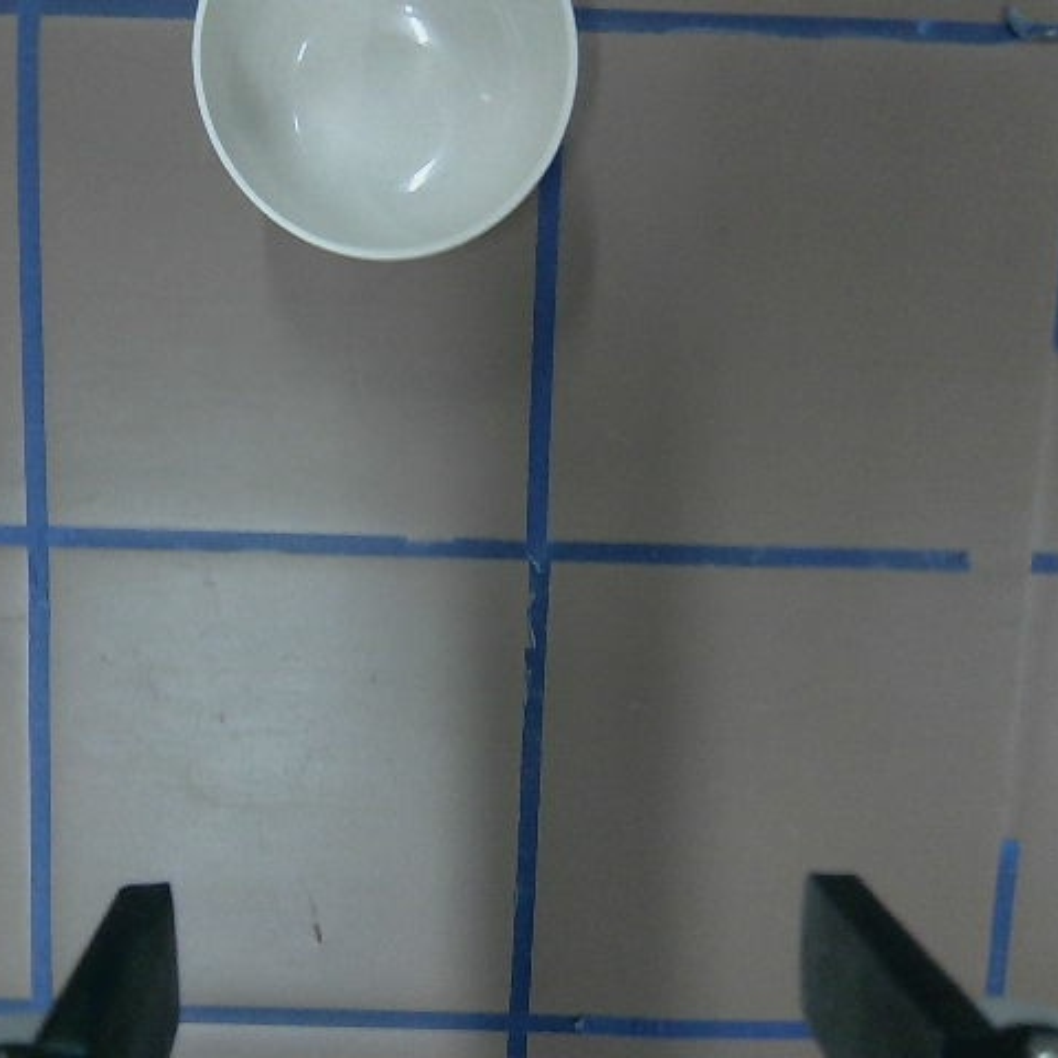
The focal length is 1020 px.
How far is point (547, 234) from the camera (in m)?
0.47
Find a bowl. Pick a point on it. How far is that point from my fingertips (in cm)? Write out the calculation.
Where the fingertips would meet: pixel (482, 899), depth ~ 16.0 cm
Bowl: pixel (389, 126), depth ~ 46.5 cm
Ahead = object depth - fingertip depth = 46.5 - 16.0 = 30.5 cm
Right of the fingertips ~ -1.9 cm
Down from the fingertips ~ -24.2 cm
Straight-line distance = sqrt(ahead**2 + right**2 + down**2) = sqrt(30.5**2 + (-1.9)**2 + (-24.2)**2) = 39.0 cm
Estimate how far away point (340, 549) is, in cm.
48.7
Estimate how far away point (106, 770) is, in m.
0.50
